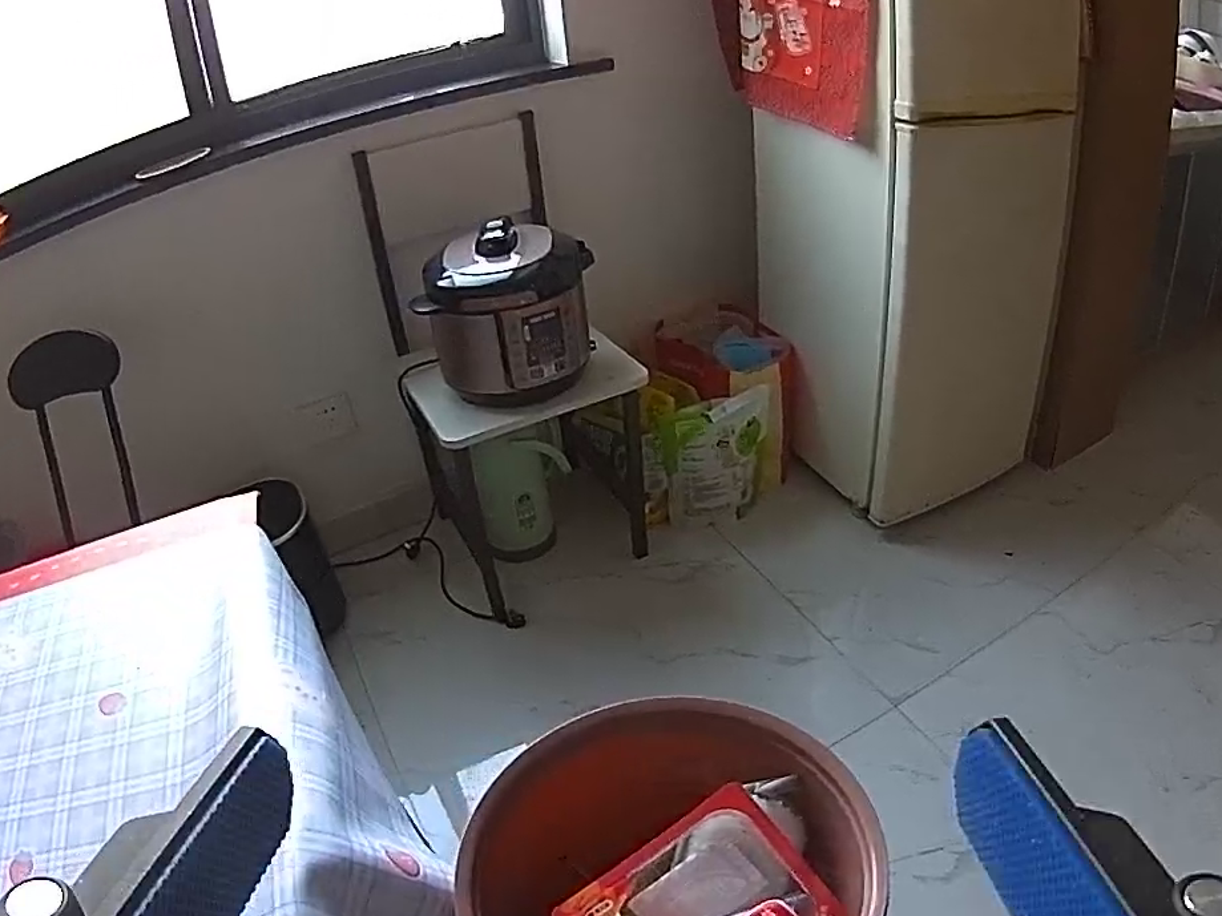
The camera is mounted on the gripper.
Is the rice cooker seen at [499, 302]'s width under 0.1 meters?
no

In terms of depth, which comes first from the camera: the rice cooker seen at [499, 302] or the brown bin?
the brown bin

